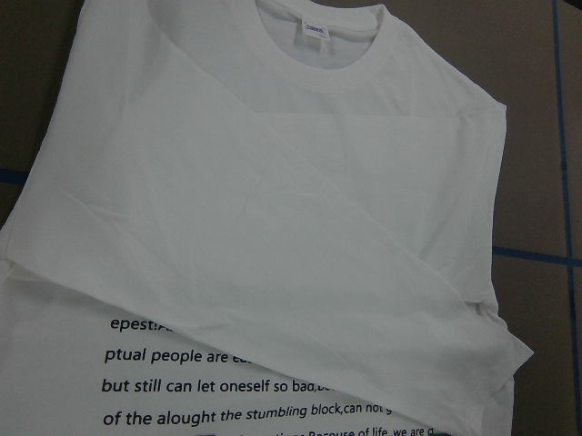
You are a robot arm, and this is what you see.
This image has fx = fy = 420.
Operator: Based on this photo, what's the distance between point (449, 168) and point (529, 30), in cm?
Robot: I get 28.7 cm.
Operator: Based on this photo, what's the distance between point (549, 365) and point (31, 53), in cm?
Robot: I get 61.8 cm.
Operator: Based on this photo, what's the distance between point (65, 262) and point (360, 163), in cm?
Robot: I get 28.0 cm.
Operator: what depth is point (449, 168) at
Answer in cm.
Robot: It's roughly 47.6 cm from the lens.
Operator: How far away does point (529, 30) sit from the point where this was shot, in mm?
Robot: Point (529, 30) sits about 593 mm away.
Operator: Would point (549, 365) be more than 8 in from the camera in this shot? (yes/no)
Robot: Yes.
